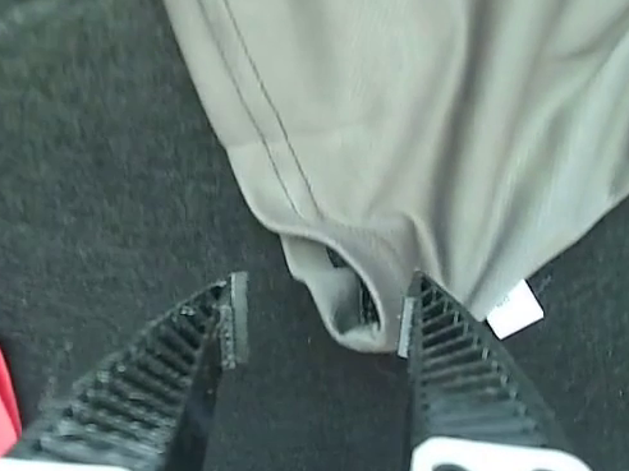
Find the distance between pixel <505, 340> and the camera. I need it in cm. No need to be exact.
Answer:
The camera is 20 cm from pixel <505, 340>.
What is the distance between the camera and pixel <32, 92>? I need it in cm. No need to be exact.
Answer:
Looks like 15 cm.
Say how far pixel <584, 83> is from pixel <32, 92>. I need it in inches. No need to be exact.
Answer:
~6 in
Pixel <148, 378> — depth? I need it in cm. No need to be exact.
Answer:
About 10 cm from the camera.
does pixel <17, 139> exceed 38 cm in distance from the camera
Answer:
No
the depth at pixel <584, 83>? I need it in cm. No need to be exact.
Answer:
It's roughly 16 cm from the lens.
